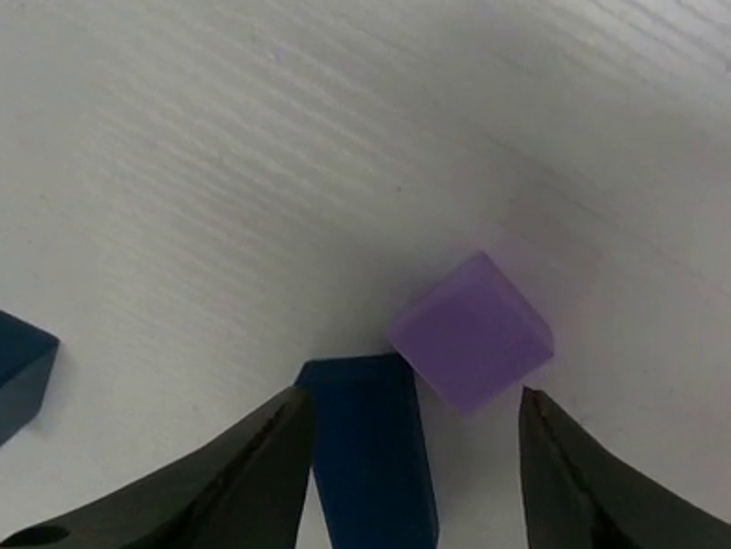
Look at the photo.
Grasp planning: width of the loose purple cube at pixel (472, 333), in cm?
3.2
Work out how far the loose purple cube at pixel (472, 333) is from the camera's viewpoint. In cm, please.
17.7
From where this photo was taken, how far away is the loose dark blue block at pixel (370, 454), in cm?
19.4
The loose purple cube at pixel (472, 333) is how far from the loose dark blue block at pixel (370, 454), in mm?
45
